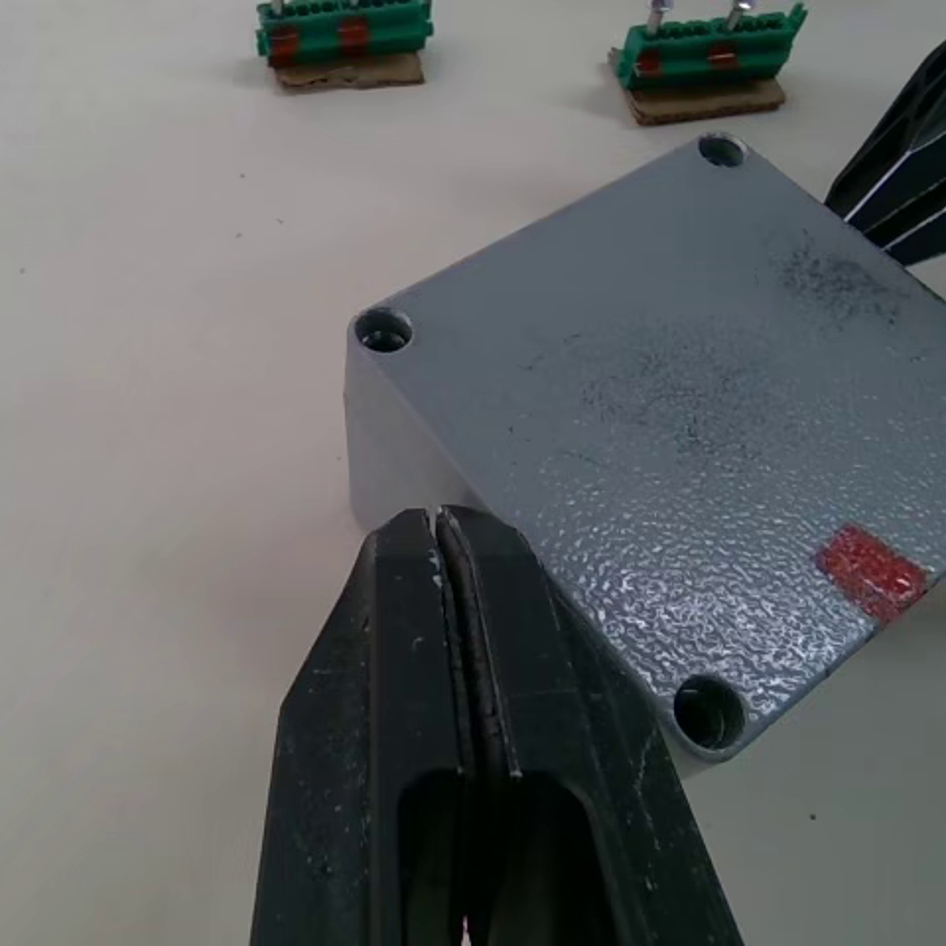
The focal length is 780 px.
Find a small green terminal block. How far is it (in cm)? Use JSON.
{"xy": [698, 50], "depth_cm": 20.3}
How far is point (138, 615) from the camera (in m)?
0.145
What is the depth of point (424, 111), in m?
0.220
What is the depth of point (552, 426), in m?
0.100
